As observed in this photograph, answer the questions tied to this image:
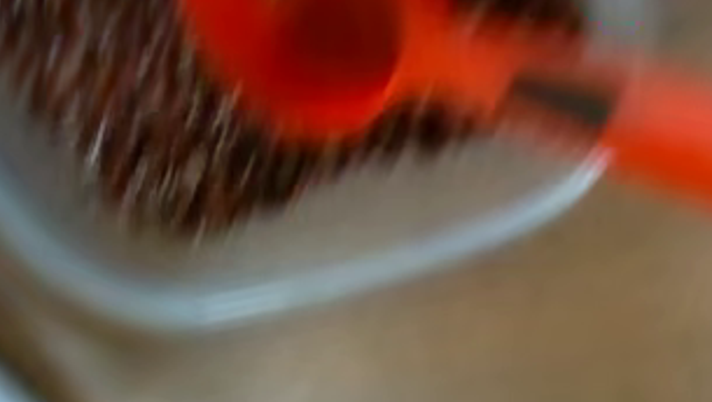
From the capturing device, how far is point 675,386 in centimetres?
25.4

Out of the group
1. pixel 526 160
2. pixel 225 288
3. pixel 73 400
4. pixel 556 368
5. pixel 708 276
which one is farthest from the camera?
pixel 73 400

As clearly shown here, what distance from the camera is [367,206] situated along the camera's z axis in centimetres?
19.4

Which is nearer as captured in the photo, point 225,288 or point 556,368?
point 225,288

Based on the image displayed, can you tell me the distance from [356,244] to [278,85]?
0.133ft

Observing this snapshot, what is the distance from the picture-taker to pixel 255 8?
18.0 cm

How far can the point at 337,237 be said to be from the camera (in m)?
0.19

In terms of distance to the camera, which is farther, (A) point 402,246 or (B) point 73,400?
(B) point 73,400

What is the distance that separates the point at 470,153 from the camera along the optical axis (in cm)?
18.1

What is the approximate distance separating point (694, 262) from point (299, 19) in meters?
0.14

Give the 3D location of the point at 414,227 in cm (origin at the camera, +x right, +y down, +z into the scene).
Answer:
(1.4, 0.6, 17.6)

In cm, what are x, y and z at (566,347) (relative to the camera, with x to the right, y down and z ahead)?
(7.5, 5.2, 26.0)

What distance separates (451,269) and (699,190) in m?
0.14

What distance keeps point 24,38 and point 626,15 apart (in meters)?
0.14

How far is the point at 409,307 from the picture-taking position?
272 millimetres

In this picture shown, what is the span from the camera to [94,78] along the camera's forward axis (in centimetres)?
20.0

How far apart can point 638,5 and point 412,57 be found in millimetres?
44

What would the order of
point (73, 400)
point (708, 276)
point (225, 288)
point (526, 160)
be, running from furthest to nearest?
point (73, 400), point (708, 276), point (225, 288), point (526, 160)

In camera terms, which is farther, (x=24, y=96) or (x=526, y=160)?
(x=24, y=96)

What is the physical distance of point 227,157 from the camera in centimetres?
20.2

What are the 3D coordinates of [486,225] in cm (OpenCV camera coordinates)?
(2.9, 0.5, 16.2)

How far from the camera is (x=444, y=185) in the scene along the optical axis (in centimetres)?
18.1

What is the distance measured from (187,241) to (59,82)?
50 mm
